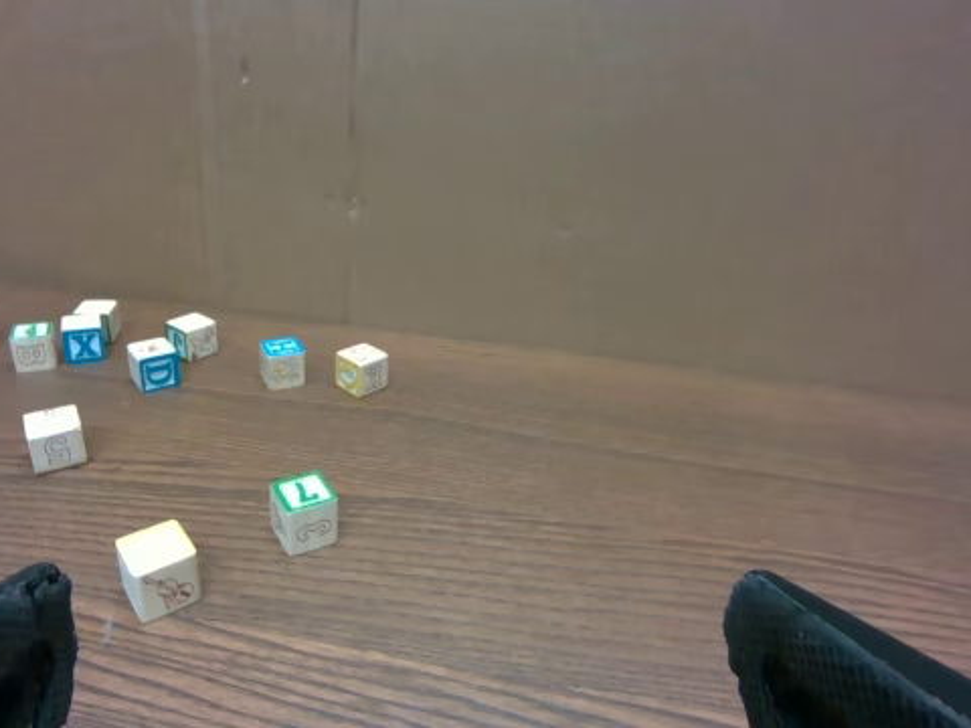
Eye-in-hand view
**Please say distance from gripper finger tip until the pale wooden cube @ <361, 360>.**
About 418 millimeters

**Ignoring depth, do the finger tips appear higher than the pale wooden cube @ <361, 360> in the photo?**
No

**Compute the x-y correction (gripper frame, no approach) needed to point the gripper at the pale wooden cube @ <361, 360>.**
Left: 45 millimeters, down: 140 millimeters

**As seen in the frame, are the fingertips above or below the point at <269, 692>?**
Above

